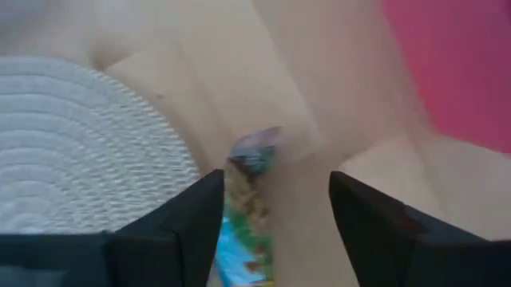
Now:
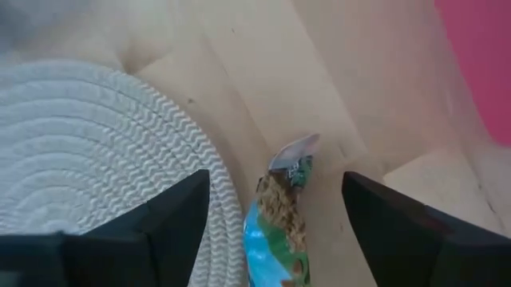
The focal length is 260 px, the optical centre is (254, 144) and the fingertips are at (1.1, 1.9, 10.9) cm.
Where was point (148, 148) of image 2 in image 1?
[118, 141]
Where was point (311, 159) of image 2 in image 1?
[274, 149]
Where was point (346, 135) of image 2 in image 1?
[307, 129]
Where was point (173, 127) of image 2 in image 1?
[142, 121]
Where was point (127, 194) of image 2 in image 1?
[99, 186]
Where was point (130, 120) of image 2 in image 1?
[100, 115]
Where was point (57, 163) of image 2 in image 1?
[27, 157]
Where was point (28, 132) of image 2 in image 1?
out of view
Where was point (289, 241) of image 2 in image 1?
[250, 225]
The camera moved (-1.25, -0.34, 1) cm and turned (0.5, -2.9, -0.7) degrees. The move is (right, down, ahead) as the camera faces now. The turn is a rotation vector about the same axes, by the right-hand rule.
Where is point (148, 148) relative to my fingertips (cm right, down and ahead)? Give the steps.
Match in image 1: (118, 141)
Lens distortion: small
With the camera's turn undone = (118, 141) rotated by (-0.5, 2.9, 0.7) degrees = (134, 142)
Shift in x = 134 − 148 = -14 px
Pixels from centre = 134 − 254 = -120 px
Depth = (focal length × move right − pixels from centre × move ahead) ÷ shift = (260 × (-1.25) − (-120) × 1) ÷ (-14) = (-325 − (-120)) ÷ (-14) = -205 ÷ (-14) = 14.6 cm
Right of the camera = (x − centre x) × depth ÷ focal length = (148 − 254) × 14.6 ÷ 260 = -6.0 cm
Down from the camera = (y − centre y) × depth ÷ focal length = (148 − 144) × 14.6 ÷ 260 = 0.2 cm
Offset = (right, down, depth) − fingertips = (-6.0, 0.2, 14.6) − (1.1, 1.9, 10.9) = (-7.1, -1.7, 3.7) cm
Would the fingertips close on that exact spot? no
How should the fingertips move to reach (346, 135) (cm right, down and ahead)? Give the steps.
Match in image 1: (307, 129)
Lens distortion: small
With the camera's turn undone = (307, 129) rotated by (-0.5, 2.9, 0.7) degrees = (321, 132)
Shift in x = 321 − 346 = -25 px
Pixels from centre = 321 − 254 = 67 px
Depth = (focal length × move right − pixels from centre × move ahead) ÷ shift = (260 × (-1.25) − 67 × 1) ÷ (-25) = (-325 − 67) ÷ (-25) = -392 ÷ (-25) = 15.7 cm
Right of the camera = (x − centre x) × depth ÷ focal length = (346 − 254) × 15.7 ÷ 260 = 5.6 cm
Down from the camera = (y − centre y) × depth ÷ focal length = (135 − 144) × 15.7 ÷ 260 = -0.5 cm
Offset = (right, down, depth) − fingertips = (5.6, -0.5, 15.7) − (1.1, 1.9, 10.9) = (4.5, -2.4, 4.8) cm
Would the fingertips close on that exact spot? no
